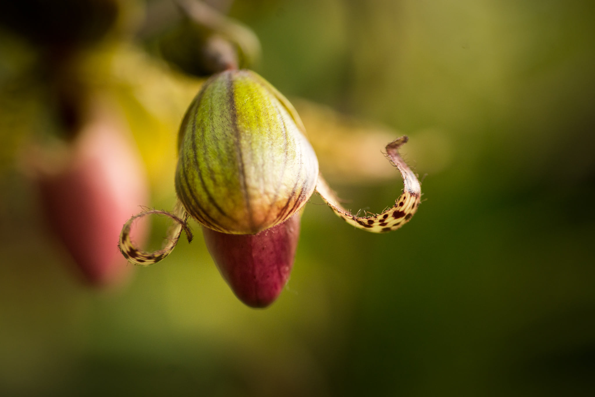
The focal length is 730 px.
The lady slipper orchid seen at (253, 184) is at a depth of 0.15 meters.
